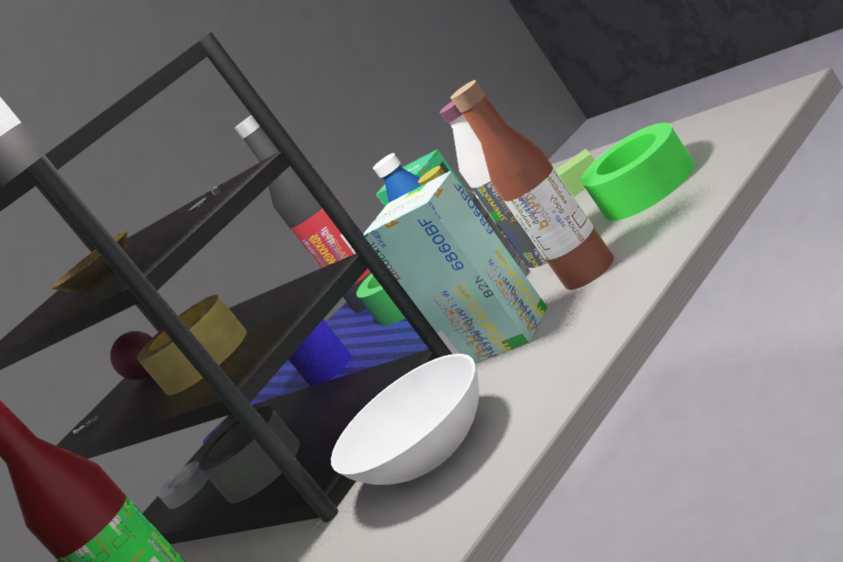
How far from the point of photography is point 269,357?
1070 millimetres

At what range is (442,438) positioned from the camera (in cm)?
97.4

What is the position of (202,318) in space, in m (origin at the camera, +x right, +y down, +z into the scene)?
(-0.222, 0.038, 1.156)

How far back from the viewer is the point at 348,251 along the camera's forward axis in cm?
154.2

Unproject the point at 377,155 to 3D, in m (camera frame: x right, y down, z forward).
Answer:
(-0.171, -0.484, 4.401)

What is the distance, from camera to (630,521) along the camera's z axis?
7.505 feet

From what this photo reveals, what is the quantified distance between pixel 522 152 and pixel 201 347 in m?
0.364

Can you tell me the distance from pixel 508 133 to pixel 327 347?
0.419m

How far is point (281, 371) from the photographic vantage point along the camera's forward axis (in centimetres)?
157.7

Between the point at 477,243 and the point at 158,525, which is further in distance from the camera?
the point at 158,525

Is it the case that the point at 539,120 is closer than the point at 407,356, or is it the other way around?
the point at 407,356

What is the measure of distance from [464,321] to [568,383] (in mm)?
174

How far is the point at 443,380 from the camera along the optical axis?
43.07 inches

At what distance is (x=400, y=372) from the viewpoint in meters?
1.226

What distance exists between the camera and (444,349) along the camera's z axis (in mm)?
1217

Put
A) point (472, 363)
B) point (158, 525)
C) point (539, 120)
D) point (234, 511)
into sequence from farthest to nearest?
point (539, 120)
point (158, 525)
point (234, 511)
point (472, 363)

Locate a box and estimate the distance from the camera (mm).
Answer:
(457,270), 1105 mm

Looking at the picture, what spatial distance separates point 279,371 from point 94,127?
0.637 metres
